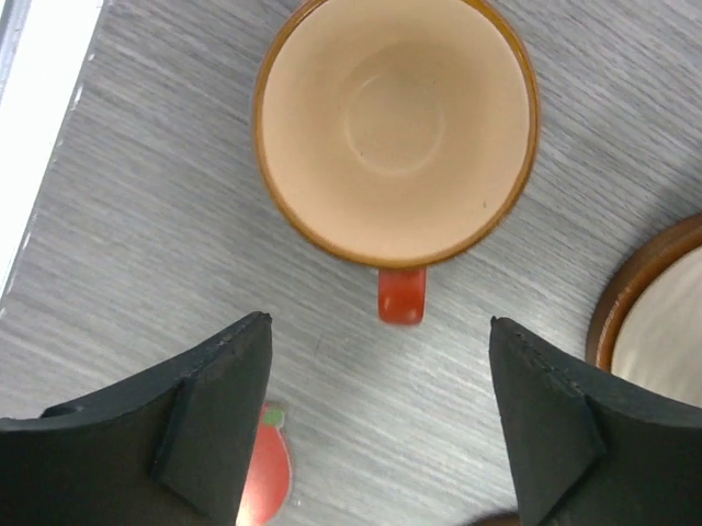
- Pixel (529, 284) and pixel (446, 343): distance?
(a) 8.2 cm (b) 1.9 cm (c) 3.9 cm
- (c) 3.9 cm
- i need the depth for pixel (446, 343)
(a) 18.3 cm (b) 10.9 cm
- (a) 18.3 cm
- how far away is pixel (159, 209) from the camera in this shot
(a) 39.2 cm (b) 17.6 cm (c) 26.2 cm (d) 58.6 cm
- (b) 17.6 cm
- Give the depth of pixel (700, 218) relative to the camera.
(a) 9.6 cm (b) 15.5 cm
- (b) 15.5 cm
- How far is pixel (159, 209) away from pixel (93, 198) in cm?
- 2.4 cm.
